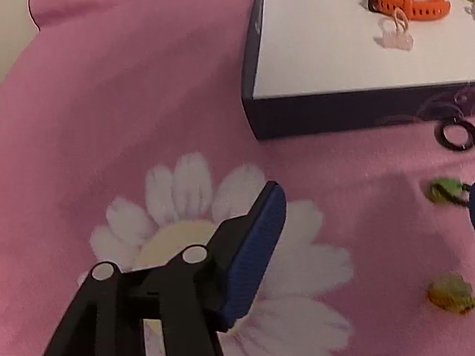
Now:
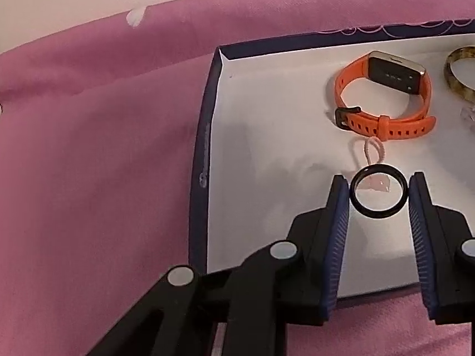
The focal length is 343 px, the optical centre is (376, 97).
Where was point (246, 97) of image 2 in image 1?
out of view
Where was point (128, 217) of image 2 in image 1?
[177, 73]
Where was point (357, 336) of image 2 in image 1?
[383, 151]
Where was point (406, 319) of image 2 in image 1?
[428, 142]
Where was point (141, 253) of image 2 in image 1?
[187, 97]
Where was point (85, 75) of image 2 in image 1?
out of view
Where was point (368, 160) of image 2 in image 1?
[395, 29]
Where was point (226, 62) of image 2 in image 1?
out of view
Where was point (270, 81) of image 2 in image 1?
out of view
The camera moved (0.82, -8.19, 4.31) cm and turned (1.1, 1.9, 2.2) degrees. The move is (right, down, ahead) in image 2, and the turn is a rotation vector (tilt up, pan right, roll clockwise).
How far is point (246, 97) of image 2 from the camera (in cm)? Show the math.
Same point in image 1: out of view, so can't triangulate
Depth: about 23.6 cm
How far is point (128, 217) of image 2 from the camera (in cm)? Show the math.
Same point in image 1: (177, 73)
Lens distortion: too large to triangulate
Depth: about 16.2 cm
